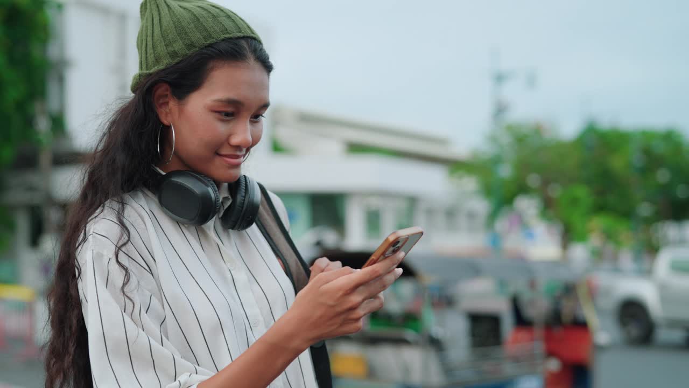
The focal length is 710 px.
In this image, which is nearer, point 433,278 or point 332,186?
point 433,278

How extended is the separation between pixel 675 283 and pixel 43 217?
61.0ft

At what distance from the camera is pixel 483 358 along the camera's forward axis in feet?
23.0

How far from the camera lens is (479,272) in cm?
718

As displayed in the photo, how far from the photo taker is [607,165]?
4269cm

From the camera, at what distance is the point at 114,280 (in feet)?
4.50

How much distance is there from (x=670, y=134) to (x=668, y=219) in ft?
19.9

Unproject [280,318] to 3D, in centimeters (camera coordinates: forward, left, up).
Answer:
(133, 12, -23)

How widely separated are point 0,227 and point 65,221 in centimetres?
2488

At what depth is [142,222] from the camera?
59.1 inches

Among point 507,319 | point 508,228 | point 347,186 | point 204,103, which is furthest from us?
point 347,186

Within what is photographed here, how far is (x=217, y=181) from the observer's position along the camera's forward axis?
63.4 inches

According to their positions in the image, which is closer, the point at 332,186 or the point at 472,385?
the point at 472,385

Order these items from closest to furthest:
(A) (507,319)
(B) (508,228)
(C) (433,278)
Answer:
(C) (433,278) < (A) (507,319) < (B) (508,228)

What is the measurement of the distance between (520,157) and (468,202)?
28.7 feet

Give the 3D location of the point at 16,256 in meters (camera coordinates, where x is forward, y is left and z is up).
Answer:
(27.64, 12.78, -2.44)

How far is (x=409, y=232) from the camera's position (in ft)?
4.51

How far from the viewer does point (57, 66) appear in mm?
22719

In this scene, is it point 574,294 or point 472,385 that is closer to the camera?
point 472,385

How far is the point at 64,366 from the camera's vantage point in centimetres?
150

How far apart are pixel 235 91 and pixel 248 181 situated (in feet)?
1.07

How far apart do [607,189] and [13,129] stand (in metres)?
34.5

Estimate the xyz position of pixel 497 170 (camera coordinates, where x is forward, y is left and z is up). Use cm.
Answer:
(2500, -539, 82)
